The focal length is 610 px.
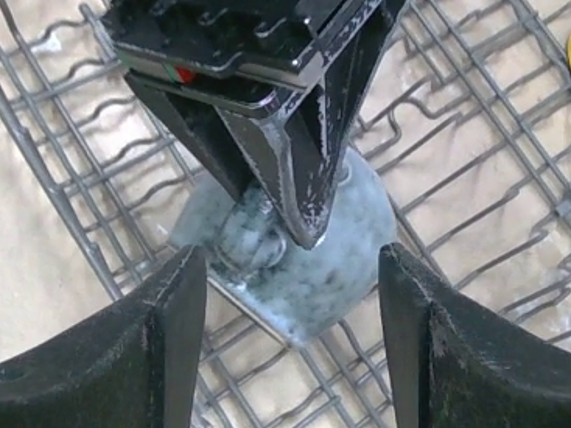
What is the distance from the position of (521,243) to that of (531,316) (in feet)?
0.16

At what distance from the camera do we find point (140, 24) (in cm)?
17.4

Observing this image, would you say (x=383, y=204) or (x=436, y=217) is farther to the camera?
(x=436, y=217)

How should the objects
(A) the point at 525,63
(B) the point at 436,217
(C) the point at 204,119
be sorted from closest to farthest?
(C) the point at 204,119 → (B) the point at 436,217 → (A) the point at 525,63

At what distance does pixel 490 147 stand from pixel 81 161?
26.5cm

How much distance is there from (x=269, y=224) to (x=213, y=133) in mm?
40

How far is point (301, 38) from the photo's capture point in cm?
14.5

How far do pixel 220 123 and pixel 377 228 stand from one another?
0.308 ft

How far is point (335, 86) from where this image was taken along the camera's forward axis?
0.20m

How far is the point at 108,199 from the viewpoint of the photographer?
0.35 m

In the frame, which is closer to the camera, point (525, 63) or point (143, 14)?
point (143, 14)

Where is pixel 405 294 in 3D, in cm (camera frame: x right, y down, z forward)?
(2.2, 1.4, 11.0)

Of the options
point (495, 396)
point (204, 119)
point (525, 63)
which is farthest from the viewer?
point (525, 63)

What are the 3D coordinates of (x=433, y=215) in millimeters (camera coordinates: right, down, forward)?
(95, 1, 392)

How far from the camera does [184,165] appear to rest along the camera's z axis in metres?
0.36

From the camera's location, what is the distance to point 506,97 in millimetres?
421

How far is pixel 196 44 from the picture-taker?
0.16 m

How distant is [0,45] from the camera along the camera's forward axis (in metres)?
0.37

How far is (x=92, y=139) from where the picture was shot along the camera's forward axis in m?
0.36

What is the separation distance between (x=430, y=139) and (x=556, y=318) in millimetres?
141

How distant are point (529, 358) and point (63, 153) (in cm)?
31.6

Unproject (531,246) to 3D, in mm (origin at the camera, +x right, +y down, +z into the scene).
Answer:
(162, 21, 400)

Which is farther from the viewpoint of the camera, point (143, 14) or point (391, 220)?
point (391, 220)
